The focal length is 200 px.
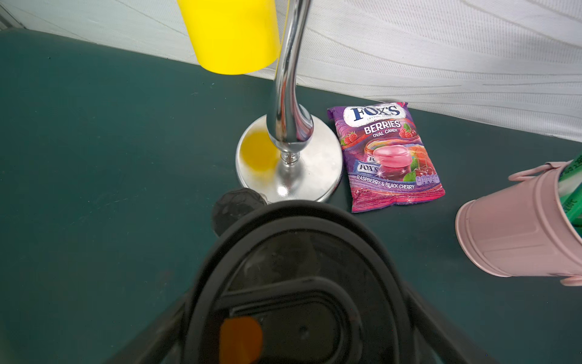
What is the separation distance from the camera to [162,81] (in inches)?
13.16

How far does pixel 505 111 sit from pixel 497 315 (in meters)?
0.306

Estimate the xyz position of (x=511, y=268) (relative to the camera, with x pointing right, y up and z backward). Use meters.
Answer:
(0.241, -0.095, -0.228)

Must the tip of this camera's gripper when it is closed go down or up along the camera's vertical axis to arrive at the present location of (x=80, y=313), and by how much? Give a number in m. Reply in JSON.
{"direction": "down", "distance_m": 0.080}

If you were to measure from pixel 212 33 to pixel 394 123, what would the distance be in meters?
0.250

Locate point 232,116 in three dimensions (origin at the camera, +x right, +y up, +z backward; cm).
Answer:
(-9.9, 9.1, -32.0)

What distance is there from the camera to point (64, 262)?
227mm

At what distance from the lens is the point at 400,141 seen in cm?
28.7

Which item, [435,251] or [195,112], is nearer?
[435,251]

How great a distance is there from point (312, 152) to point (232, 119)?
0.138 metres

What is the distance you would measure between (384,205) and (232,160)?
8.54 inches

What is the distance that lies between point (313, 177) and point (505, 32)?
0.290 metres

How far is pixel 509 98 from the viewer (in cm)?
32.6

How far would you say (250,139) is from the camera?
283mm

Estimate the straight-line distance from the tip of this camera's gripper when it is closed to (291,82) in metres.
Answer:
0.134

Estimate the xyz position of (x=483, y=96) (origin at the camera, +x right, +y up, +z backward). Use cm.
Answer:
(30.4, 12.4, -33.1)

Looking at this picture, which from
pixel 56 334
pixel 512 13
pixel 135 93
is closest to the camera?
pixel 56 334

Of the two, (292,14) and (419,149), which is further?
(419,149)

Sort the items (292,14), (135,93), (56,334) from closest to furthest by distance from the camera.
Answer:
(292,14) → (56,334) → (135,93)

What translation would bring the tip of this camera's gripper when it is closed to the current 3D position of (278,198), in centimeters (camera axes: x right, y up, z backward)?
(-2.3, 2.8, -15.8)

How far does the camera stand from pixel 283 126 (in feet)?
0.607

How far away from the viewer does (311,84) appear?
1.190 ft

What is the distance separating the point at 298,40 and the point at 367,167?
0.595 ft

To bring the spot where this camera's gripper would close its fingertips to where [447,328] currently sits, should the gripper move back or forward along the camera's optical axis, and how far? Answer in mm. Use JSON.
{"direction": "back", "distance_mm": 33}

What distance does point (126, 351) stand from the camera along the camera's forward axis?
0.063 meters

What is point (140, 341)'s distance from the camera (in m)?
0.066

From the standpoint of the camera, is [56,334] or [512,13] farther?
[512,13]
